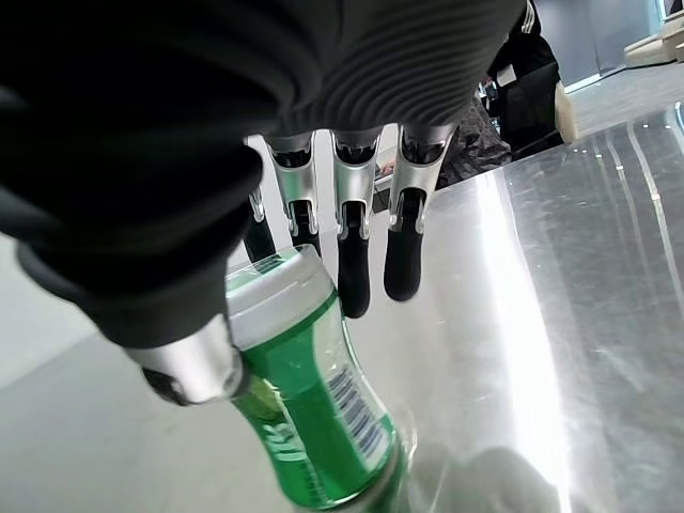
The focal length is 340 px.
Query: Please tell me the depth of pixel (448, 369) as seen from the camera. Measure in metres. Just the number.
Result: 0.163
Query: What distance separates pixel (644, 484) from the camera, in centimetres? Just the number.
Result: 9.2
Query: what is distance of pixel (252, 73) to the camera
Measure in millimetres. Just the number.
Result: 45
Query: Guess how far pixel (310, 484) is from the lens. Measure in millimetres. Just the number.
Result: 111
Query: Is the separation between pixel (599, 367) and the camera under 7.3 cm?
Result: no
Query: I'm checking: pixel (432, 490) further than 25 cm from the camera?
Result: no
